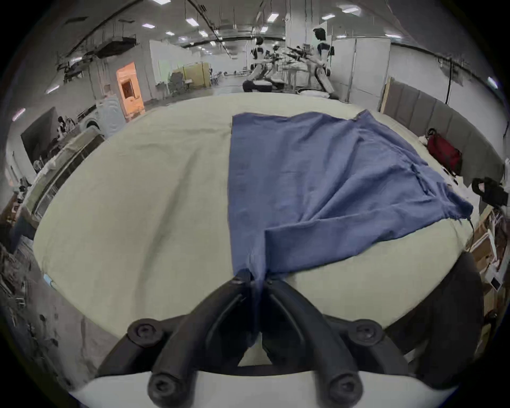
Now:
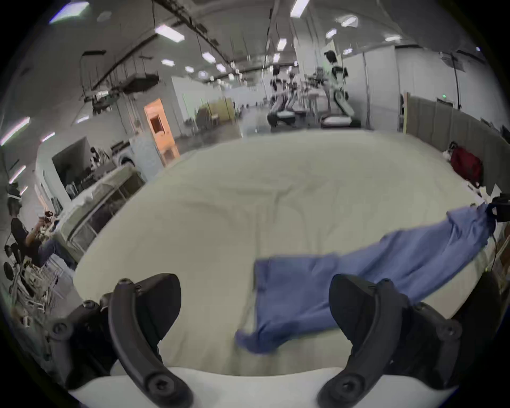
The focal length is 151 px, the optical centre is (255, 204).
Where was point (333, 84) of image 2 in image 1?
[316, 60]
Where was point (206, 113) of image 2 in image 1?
[180, 76]
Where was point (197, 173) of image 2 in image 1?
[154, 122]
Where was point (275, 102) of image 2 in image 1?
[253, 70]
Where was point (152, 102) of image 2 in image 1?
[125, 65]
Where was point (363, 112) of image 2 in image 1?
[344, 92]
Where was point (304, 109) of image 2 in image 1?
[283, 81]
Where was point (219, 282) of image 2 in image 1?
[140, 212]
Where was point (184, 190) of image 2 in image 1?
[136, 137]
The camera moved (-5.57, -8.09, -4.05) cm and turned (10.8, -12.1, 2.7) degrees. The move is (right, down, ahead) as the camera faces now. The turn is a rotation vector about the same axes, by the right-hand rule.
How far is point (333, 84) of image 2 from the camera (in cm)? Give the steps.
Same point in image 1: (316, 60)
Lens distortion: too large to triangulate
Estimated depth: about 161.8 cm
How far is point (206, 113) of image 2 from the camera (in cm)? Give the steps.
Same point in image 1: (180, 76)
Lens distortion: too large to triangulate
Estimated depth: about 553.0 cm
